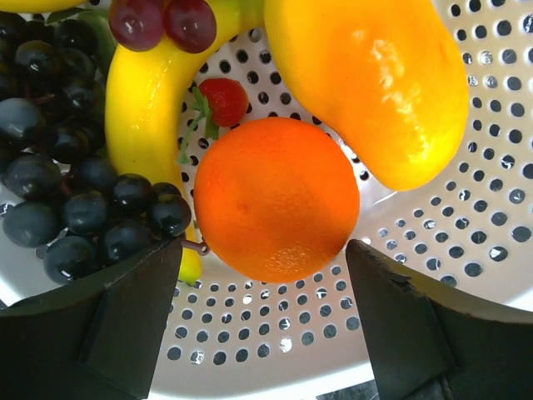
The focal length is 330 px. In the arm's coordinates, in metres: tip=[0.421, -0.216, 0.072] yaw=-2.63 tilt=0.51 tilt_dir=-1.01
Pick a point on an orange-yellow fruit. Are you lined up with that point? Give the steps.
Orange-yellow fruit: at (276, 192)
Where the gripper would land: (263, 245)
Gap right in the image ≈ 0.005 m
Gap up in the image ≈ 0.028 m
Image right, in the arm's axes = (cos(yaw), sin(yaw)) = (cos(-2.63), sin(-2.63)) = (-0.872, -0.490)
Image up, in the arm's axes = (-sin(yaw), cos(yaw)) = (0.490, -0.872)
Move = gap right × image right + gap up × image up = 0.005 × (-0.872, -0.490) + 0.028 × (0.490, -0.872) = (0.009, -0.027) m
Target = tip + move = (0.421, -0.216) + (0.009, -0.027) = (0.430, -0.243) m
Length of the move = √(0.009² + (-0.027)²) = 0.028 m
Lined up (within 0.02 m)? 0.028 ≥ 0.02, so no
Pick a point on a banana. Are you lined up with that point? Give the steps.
Banana: at (148, 82)
Where the gripper would land: (263, 245)
Gap right in the image ≈ -0.052 m
Gap up in the image ≈ 0.069 m
Image right, in the arm's axes = (cos(yaw), sin(yaw)) = (cos(-2.63), sin(-2.63)) = (-0.872, -0.490)
Image up, in the arm's axes = (-sin(yaw), cos(yaw)) = (0.490, -0.872)
Move = gap right × image right + gap up × image up = -0.052 × (-0.872, -0.490) + 0.069 × (0.490, -0.872) = (0.079, -0.035) m
Target = tip + move = (0.421, -0.216) + (0.079, -0.035) = (0.500, -0.251) m
Length of the move = √(0.079² + (-0.035)²) = 0.086 m
Lined up (within 0.02 m)? 0.086 ≥ 0.02, so no
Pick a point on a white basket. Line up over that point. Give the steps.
White basket: at (243, 337)
Where the gripper would land: (263, 245)
Gap right in the image ≈ -0.011 m
Gap up in the image ≈ -0.058 m
Image right, in the arm's axes = (cos(yaw), sin(yaw)) = (cos(-2.63), sin(-2.63)) = (-0.872, -0.490)
Image up, in the arm's axes = (-sin(yaw), cos(yaw)) = (0.490, -0.872)
Move = gap right × image right + gap up × image up = -0.011 × (-0.872, -0.490) + (-0.058) × (0.490, -0.872) = (-0.019, 0.056) m
Target = tip + move = (0.421, -0.216) + (-0.019, 0.056) = (0.402, -0.160) m
Length of the move = √((-0.019)² + 0.056²) = 0.059 m
Lined up before moving (within 0.02 m)? 0.059 ≥ 0.02, so no
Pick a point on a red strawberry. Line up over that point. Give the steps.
Red strawberry: at (226, 96)
Where the gripper would land: (263, 245)
Gap right in the image ≈ -0.021 m
Gap up in the image ≈ 0.063 m
Image right, in the arm's axes = (cos(yaw), sin(yaw)) = (cos(-2.63), sin(-2.63)) = (-0.872, -0.490)
Image up, in the arm's axes = (-sin(yaw), cos(yaw)) = (0.490, -0.872)
Move = gap right × image right + gap up × image up = -0.021 × (-0.872, -0.490) + 0.063 × (0.490, -0.872) = (0.049, -0.045) m
Target = tip + move = (0.421, -0.216) + (0.049, -0.045) = (0.470, -0.261) m
Length of the move = √(0.049² + (-0.045)²) = 0.067 m
Lined up before moving (within 0.02 m)? 0.067 ≥ 0.02, so no
